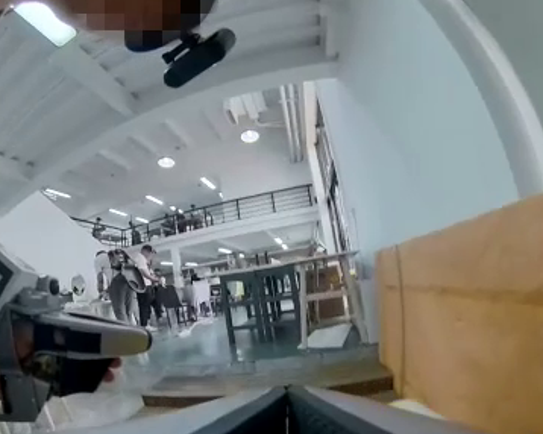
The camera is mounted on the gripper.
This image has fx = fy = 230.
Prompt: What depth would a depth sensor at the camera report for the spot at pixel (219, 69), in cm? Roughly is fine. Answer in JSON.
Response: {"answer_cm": 204}

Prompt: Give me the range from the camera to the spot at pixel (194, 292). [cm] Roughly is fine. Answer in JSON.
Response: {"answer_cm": 414}

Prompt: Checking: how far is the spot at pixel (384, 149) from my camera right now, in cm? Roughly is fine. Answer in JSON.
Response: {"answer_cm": 137}

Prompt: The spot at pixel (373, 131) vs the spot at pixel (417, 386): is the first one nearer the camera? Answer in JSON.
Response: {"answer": false}

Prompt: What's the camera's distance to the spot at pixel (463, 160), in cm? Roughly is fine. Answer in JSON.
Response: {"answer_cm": 65}

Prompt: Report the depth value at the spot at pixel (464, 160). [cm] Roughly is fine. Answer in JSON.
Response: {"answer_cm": 64}

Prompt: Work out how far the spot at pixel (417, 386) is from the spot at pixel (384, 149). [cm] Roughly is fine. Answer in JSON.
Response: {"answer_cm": 139}

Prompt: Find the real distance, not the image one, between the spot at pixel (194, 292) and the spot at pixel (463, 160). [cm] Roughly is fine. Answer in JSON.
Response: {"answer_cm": 441}

